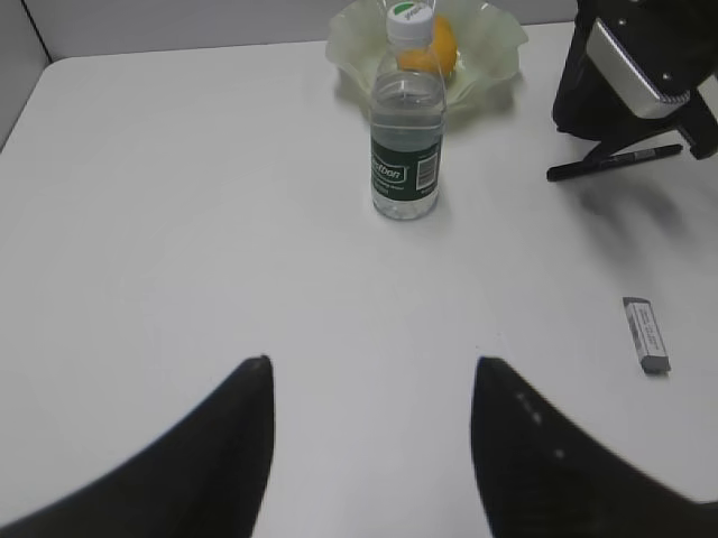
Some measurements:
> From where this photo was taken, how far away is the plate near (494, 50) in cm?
approx. 59.7 cm
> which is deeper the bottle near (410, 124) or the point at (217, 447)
the bottle near (410, 124)
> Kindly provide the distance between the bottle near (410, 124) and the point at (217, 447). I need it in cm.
approx. 35.0 cm
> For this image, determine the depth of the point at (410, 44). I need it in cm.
approx. 37.5 cm
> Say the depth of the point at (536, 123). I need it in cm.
approx. 56.2 cm
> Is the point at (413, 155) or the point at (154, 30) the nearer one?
the point at (413, 155)
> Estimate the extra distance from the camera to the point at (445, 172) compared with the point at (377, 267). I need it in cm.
approx. 7.4 cm
